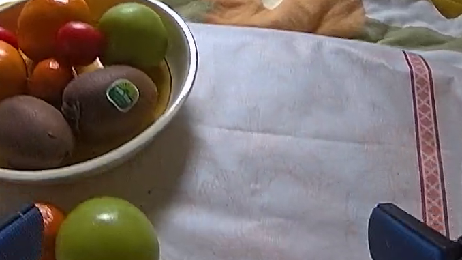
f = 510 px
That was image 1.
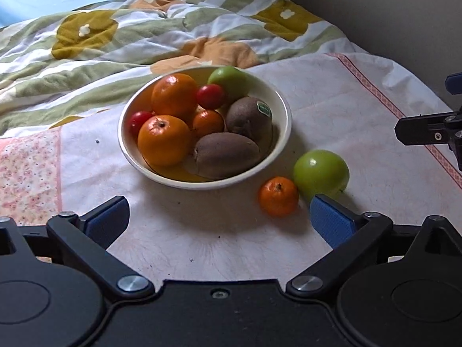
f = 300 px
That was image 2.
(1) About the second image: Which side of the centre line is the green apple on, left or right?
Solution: Right
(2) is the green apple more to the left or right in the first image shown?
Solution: Left
